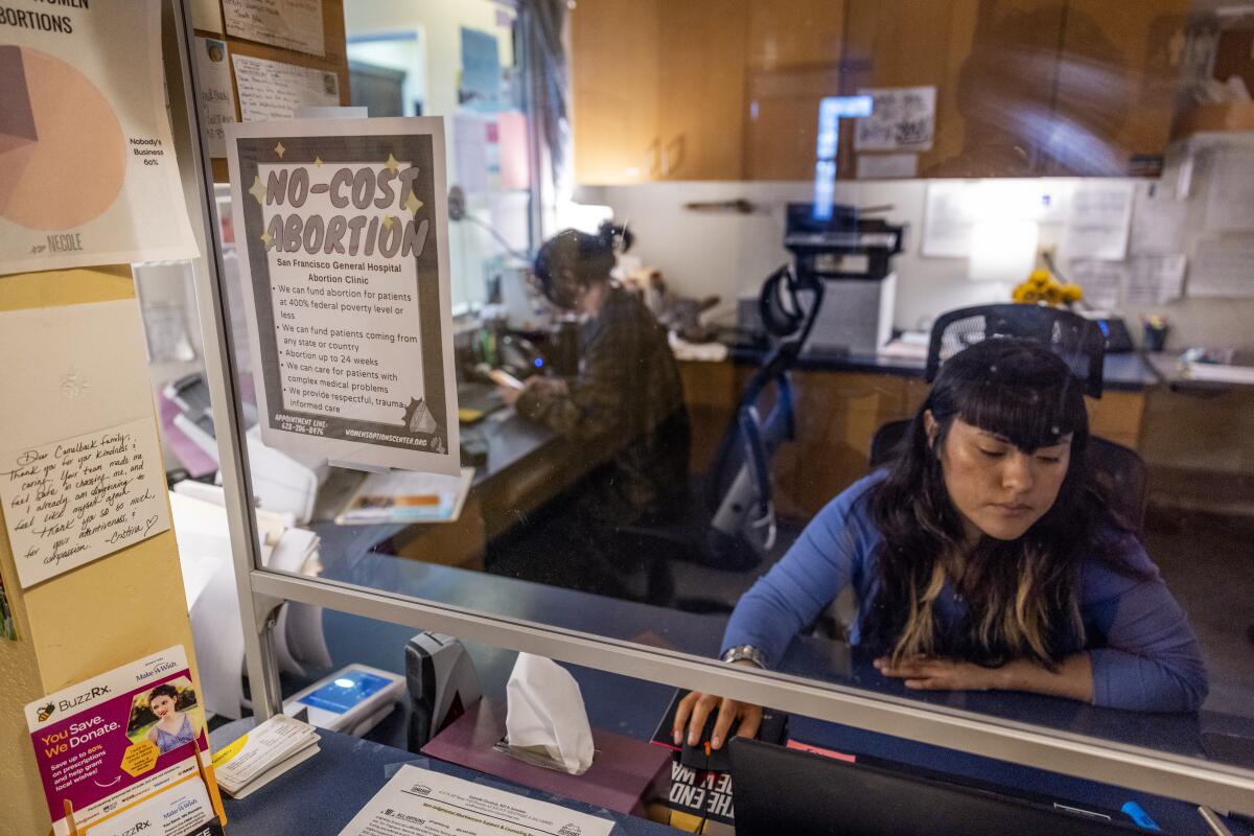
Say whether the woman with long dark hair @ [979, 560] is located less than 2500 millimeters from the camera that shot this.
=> yes
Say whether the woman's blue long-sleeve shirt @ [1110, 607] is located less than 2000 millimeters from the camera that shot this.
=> yes
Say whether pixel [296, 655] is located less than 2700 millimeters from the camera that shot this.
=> yes
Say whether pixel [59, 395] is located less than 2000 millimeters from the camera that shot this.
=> yes
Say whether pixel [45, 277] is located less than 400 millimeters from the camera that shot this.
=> no
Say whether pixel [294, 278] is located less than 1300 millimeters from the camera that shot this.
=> yes
